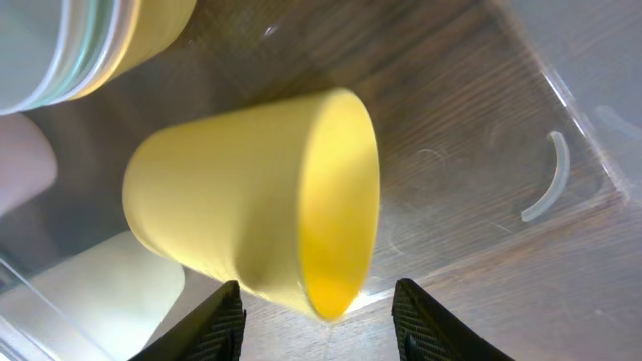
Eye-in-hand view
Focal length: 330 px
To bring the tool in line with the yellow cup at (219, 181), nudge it left.
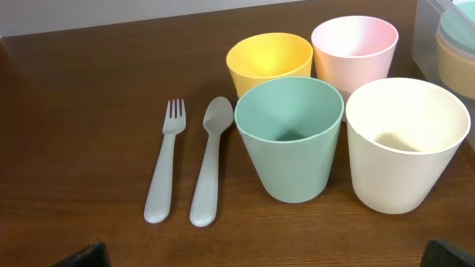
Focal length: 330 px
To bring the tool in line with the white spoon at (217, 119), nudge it left.
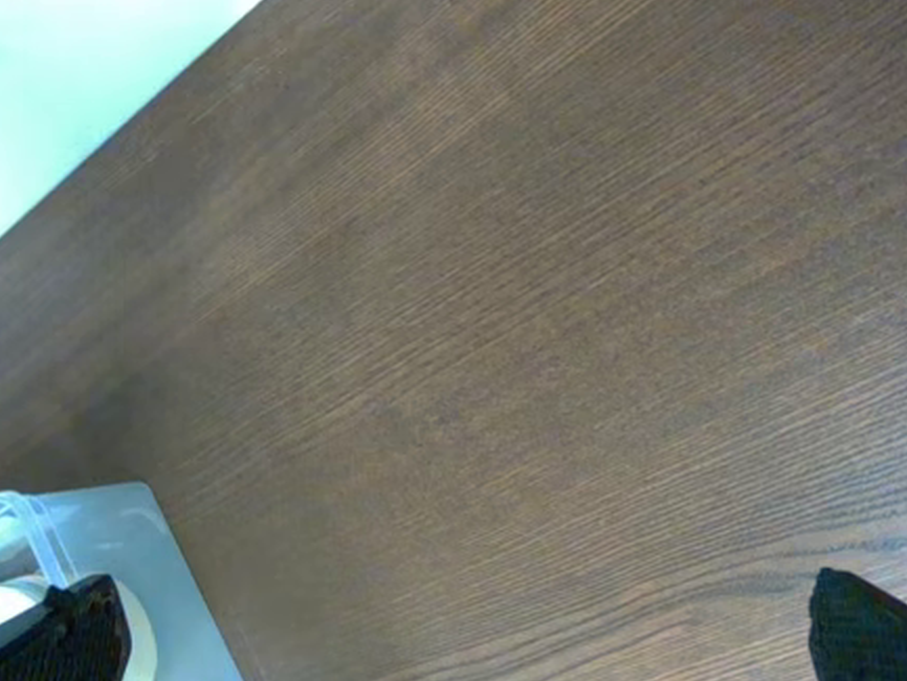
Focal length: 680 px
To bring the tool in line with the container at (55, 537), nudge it left.
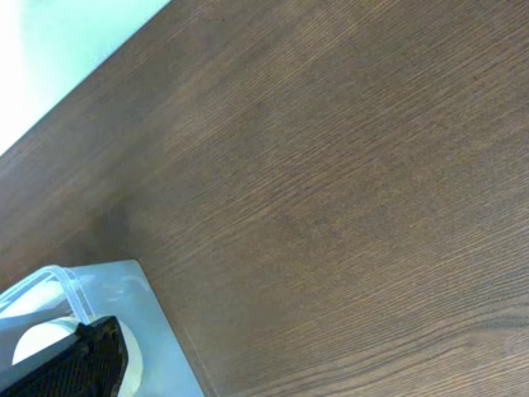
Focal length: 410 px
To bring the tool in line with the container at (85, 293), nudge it left.
